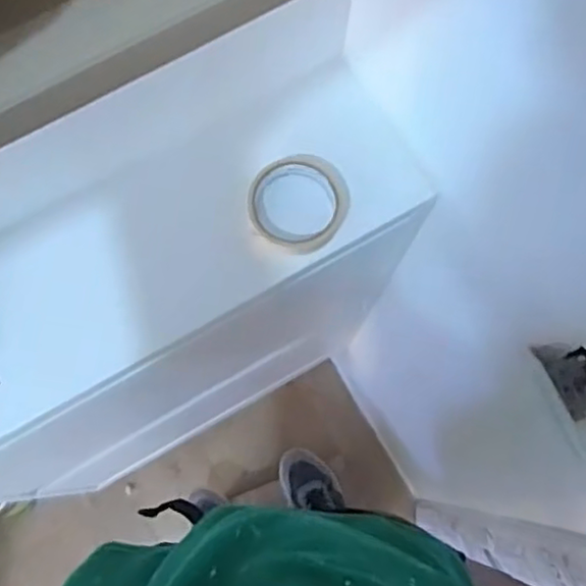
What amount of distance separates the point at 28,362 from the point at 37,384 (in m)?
0.024

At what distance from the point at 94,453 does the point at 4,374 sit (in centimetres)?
34.8

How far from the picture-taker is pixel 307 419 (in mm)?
1687

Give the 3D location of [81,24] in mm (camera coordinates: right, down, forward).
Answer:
(-75, -95, 239)

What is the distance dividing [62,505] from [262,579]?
4.454ft

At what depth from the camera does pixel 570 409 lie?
0.574 meters

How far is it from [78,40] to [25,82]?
0.024 metres

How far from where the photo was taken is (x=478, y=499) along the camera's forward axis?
3.666 ft

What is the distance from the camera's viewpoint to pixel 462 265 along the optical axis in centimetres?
71.5

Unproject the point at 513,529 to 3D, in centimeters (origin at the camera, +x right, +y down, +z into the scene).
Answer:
(32.0, 34.6, 99.7)

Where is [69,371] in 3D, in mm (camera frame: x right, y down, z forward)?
(-222, 79, 665)

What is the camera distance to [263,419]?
1.688 metres

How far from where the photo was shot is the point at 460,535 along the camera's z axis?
135.6 cm

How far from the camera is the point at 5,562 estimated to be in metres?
1.616

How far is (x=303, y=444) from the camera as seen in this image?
66.90 inches

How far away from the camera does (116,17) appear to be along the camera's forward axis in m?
0.242

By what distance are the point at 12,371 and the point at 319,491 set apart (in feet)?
3.074
